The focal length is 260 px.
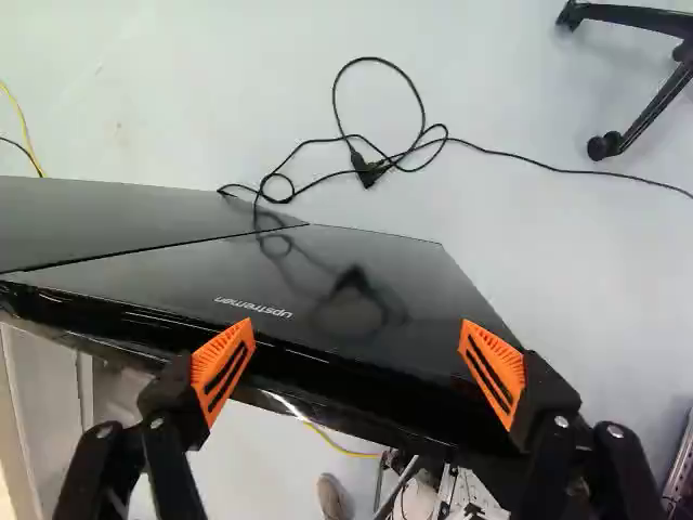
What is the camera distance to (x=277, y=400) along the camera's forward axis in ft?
0.593

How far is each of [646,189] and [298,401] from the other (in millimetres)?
1118

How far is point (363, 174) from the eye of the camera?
0.884m

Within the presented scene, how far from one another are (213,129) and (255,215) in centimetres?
46.5

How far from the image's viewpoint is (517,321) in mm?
896

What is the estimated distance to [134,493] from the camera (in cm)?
154.9

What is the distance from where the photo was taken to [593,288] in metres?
0.827

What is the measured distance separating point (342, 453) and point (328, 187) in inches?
44.87

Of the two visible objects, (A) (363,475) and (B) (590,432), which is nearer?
(B) (590,432)

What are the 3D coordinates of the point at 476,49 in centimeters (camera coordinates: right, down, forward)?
(35.8, -65.8, 75.6)

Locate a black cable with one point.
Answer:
(373,166)

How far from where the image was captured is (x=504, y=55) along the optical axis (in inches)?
29.39

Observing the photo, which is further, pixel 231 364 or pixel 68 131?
pixel 68 131

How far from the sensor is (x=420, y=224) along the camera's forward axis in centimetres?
89.7

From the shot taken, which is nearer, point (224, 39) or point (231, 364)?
point (231, 364)

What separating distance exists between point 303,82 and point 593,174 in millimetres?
965

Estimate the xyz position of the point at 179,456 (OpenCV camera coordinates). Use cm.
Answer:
(-6.4, 6.7, 9.2)

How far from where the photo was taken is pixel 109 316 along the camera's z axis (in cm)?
20.6
